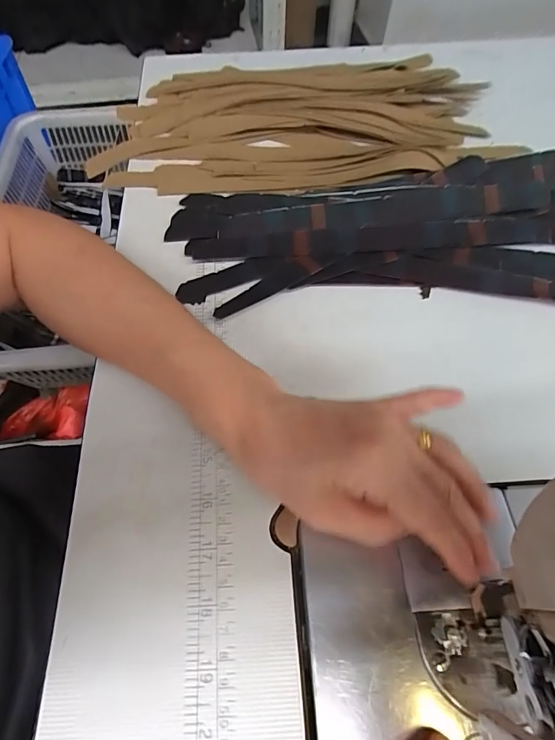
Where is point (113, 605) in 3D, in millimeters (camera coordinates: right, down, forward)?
(-82, 117, 213)

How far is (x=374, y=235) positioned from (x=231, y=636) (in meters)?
0.276

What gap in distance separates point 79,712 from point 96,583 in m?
0.051

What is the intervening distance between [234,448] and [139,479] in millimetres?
65

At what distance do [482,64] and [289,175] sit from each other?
31.4 cm

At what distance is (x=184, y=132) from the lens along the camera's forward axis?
1.275 feet

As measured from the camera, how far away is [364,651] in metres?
0.211

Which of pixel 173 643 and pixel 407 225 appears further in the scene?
pixel 407 225

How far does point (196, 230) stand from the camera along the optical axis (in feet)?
1.082

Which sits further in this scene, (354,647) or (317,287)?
(317,287)

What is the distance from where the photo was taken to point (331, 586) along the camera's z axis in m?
0.225

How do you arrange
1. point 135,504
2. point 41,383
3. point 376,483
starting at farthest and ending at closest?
point 41,383 → point 135,504 → point 376,483

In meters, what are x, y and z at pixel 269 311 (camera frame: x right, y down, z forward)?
(-0.006, -0.043, 0.298)

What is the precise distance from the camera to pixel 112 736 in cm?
19.2

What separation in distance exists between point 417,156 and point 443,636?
0.343 m

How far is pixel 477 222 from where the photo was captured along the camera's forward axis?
331mm

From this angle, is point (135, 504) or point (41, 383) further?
point (41, 383)

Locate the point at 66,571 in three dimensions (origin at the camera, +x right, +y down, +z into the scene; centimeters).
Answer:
(-10.9, 10.3, 21.8)

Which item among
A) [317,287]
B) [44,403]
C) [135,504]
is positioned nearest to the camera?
[135,504]

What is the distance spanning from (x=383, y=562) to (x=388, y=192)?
0.267m

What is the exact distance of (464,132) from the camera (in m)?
0.413

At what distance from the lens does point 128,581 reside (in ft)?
0.716

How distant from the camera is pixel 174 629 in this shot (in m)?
0.211
